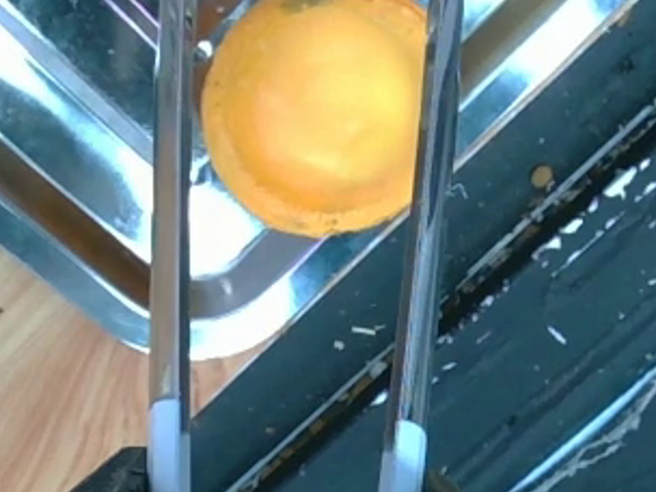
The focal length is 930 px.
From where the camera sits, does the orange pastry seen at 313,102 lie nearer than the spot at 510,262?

Yes.

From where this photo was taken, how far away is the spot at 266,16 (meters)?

0.217 meters.

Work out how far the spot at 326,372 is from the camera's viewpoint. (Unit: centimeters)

30.7 centimeters.

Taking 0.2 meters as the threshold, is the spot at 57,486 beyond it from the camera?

Yes.

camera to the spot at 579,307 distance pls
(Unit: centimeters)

30.0 centimeters.

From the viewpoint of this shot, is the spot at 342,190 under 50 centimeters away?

Yes.

